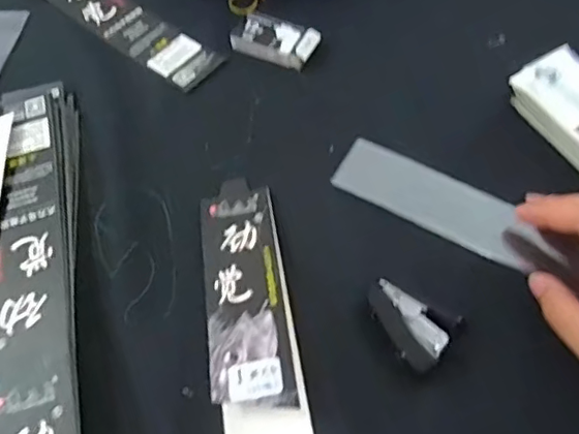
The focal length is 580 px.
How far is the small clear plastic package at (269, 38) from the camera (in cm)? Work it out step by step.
Endpoints: (233, 30), (314, 53)
Real size ≈ 6.9 cm
Size in the image = √((314 − 233)² + (53 − 30)²) = 84 px
Depth = focal length × real size / size in the image = 580 × 6.9 / 84 = 47.6 cm
